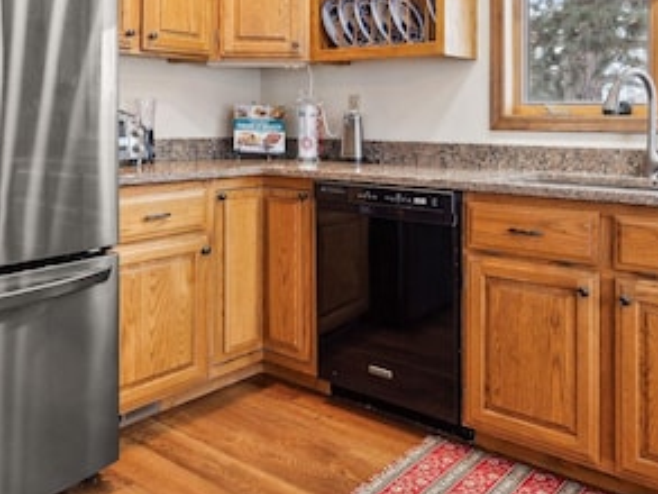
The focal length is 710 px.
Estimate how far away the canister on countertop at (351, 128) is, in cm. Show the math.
Edges: (353, 94), (353, 162)
True size ≈ 32.5 cm
Apparent size = 162 - 94 = 68 px
Distance = focal length × true size / apparent size = 710 × 32.5 / 68 = 339.3 cm
